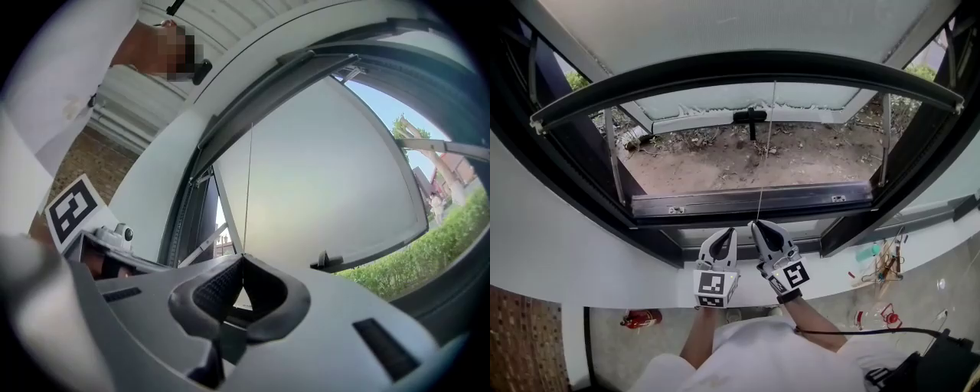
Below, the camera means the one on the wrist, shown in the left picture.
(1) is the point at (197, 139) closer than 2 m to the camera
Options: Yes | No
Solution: Yes
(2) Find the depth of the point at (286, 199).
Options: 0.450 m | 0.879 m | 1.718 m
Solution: 0.450 m
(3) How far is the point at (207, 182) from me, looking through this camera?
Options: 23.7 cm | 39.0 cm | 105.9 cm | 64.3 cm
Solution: 64.3 cm
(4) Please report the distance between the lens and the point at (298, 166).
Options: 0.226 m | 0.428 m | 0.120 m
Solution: 0.428 m
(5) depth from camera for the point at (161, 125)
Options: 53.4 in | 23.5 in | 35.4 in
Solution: 53.4 in
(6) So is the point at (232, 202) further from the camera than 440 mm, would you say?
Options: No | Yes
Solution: Yes
